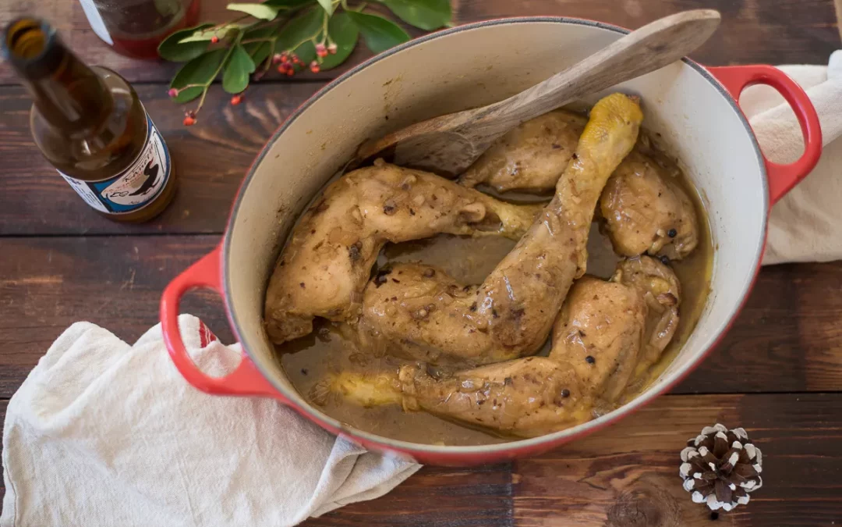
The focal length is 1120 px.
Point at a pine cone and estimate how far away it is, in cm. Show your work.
Pixel: (721, 467)
Edges: (716, 424), (726, 510)
Size in the image = sqrt((726 - 716)^2 + (510 - 424)^2) = 87 px
Actual size ≈ 4.8 cm
Distance = focal length * actual size / size in the image = 1120 * 4.8 / 87 = 61.8 cm
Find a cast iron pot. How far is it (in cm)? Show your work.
Pixel: (474, 83)
Edges: (166, 291), (818, 119)
Size in the image = sqrt((818 - 166)^2 + (291 - 119)^2) = 674 px
Actual size ≈ 38.2 cm
Distance = focal length * actual size / size in the image = 1120 * 38.2 / 674 = 63.5 cm
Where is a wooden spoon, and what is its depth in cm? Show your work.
Pixel: (544, 97)
Edges: (357, 158), (718, 17)
Size in the image = sqrt((718 - 357)^2 + (158 - 17)^2) = 388 px
Actual size ≈ 22.0 cm
Distance = focal length * actual size / size in the image = 1120 * 22.0 / 388 = 63.5 cm
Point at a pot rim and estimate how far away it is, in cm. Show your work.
Pixel: (527, 442)
Edges: (232, 328), (767, 214)
Size in the image = sqrt((767 - 232)^2 + (328 - 214)^2) = 547 px
Actual size ≈ 27.2 cm
Distance = focal length * actual size / size in the image = 1120 * 27.2 / 547 = 55.7 cm
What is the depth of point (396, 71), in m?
0.639
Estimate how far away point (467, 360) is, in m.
0.640
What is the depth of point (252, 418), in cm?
63.6
